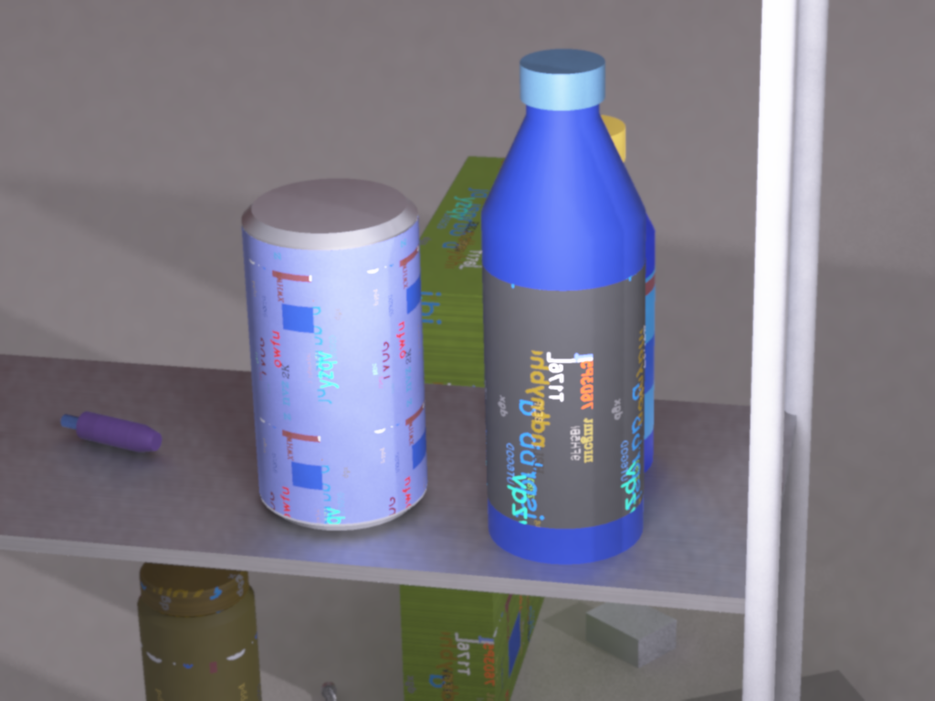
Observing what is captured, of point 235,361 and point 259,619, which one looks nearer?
point 259,619

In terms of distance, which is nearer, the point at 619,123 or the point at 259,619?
the point at 619,123

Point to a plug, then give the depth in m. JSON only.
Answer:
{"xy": [113, 432], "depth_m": 0.959}

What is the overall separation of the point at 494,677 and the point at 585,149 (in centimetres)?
55.0

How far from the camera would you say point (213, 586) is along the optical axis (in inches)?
47.38

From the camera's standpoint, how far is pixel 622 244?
825 mm

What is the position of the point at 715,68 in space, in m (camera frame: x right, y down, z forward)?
(0.260, -0.295, 2.454)

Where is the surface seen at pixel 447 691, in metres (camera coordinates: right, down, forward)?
(-0.011, 0.191, 1.315)

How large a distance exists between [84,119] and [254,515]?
150.3cm

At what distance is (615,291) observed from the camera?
830mm

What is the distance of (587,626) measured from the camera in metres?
1.417

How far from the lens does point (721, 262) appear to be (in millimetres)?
1967

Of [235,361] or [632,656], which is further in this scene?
[235,361]

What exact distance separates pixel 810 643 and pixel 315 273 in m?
0.654

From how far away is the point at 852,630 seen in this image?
1426mm

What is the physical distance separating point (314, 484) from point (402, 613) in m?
0.426

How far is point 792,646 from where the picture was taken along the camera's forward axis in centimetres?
102.5

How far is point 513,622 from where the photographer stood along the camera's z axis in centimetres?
135.8

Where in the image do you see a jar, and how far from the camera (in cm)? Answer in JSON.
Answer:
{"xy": [198, 633], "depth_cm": 120.4}
